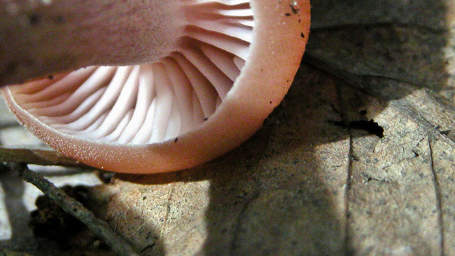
(1) How far does the camera sit from the white frosty stem at (x=97, y=14), in centimetres? Tell me briefly.
Solution: It's about 8.6 cm away.
